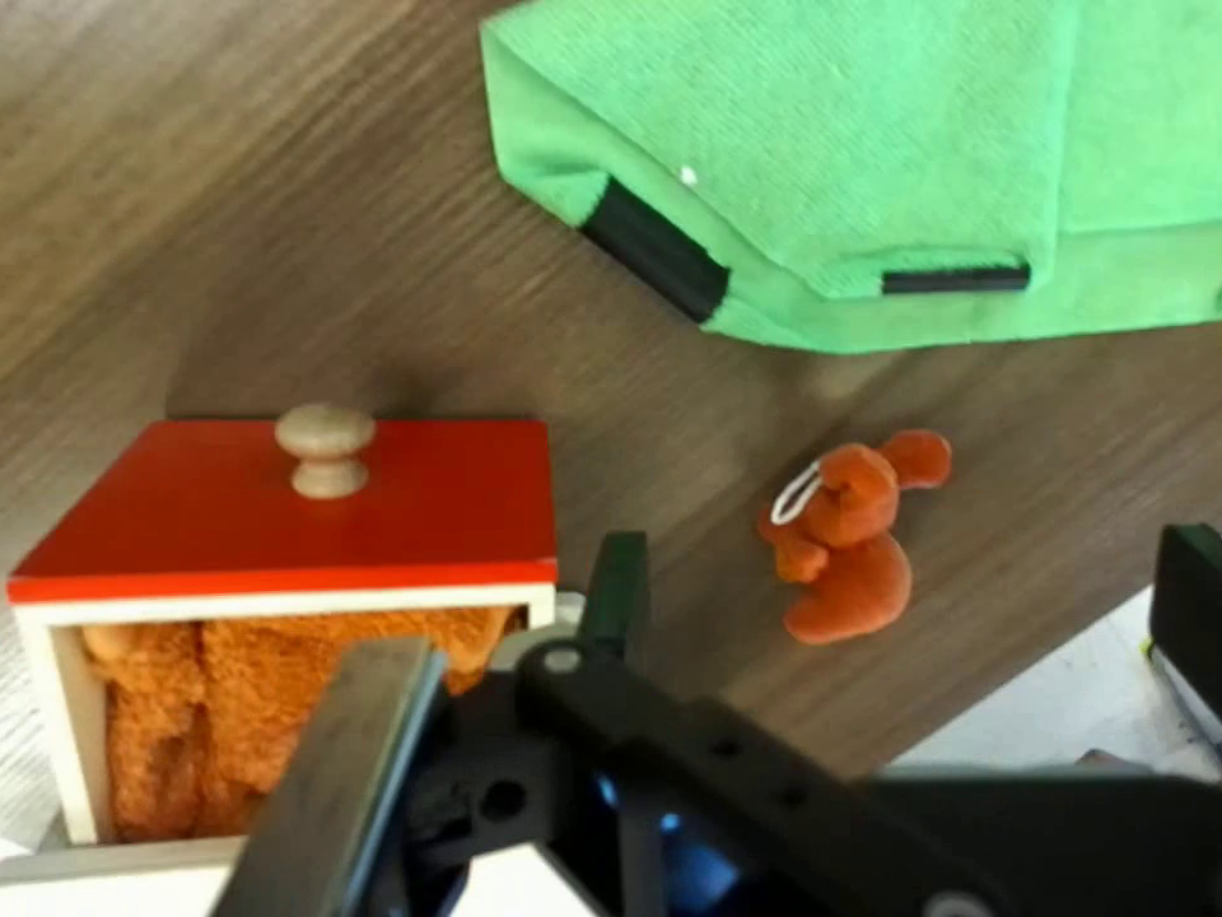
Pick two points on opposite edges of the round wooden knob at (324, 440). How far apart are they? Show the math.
True span ≈ 2.4 cm
Edge pixels: (324, 404), (324, 498)
Span in pixels = 498 − 404 = 94 px
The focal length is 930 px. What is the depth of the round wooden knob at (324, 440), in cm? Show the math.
Distance = focal length × true span / span in pixels = 930 × 2.4 / 94 = 23.7 cm
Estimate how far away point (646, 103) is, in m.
0.249
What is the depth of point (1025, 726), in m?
1.333
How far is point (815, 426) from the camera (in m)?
0.323
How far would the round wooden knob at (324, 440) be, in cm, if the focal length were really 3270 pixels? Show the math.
Distance = focal length × true span / span in pixels = 3270 × 2.4 / 94 = 83.5 cm
